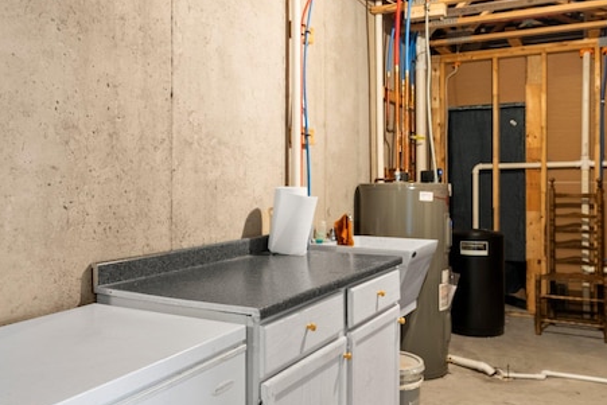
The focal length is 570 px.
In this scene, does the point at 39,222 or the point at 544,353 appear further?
the point at 544,353

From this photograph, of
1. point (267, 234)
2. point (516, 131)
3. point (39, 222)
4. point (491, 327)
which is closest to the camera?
point (39, 222)

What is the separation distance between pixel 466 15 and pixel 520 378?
277 centimetres

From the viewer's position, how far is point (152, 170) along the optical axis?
199 cm

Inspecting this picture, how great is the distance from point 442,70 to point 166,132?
4351 millimetres

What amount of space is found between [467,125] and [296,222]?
3.79 metres

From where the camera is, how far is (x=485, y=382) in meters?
3.69

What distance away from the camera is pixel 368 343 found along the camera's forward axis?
7.31ft

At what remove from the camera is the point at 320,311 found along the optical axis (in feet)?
5.98

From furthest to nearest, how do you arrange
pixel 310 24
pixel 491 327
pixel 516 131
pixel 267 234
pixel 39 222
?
pixel 516 131 → pixel 491 327 → pixel 310 24 → pixel 267 234 → pixel 39 222

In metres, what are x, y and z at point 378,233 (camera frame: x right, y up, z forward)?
(0.47, -0.19, 3.66)

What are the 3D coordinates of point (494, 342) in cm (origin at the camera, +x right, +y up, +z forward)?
(149, -109, 460)

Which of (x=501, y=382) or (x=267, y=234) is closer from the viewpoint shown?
(x=267, y=234)

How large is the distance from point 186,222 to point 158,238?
0.56ft

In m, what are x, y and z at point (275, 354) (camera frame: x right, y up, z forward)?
(-0.08, -0.41, 1.55)

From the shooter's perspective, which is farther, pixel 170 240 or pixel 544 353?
pixel 544 353

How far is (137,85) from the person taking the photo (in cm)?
191

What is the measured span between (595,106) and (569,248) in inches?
51.1

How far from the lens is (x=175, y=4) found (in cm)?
208

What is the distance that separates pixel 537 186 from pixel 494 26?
5.10ft

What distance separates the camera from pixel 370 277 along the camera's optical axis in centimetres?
223

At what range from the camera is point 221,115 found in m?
2.38

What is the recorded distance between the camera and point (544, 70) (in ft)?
17.9
